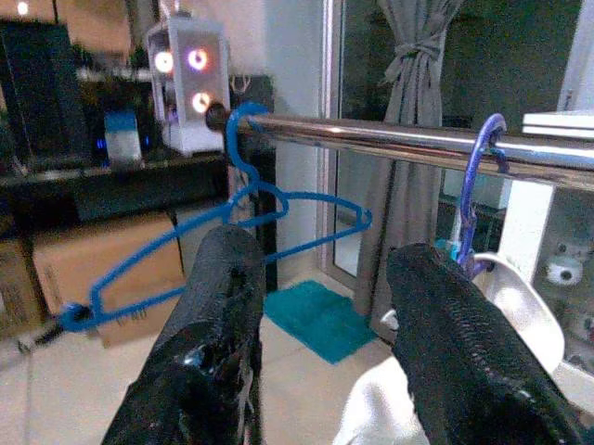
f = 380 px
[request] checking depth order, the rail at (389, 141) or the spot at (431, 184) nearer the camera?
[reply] the rail at (389, 141)
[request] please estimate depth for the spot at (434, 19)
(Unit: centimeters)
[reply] about 97.3 cm
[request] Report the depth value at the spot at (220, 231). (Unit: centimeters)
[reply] about 9.6 cm
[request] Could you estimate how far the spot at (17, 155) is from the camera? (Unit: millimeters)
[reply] about 1196 mm
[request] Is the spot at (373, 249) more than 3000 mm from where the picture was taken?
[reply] no
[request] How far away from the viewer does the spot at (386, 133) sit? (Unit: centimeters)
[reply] about 24.7 cm
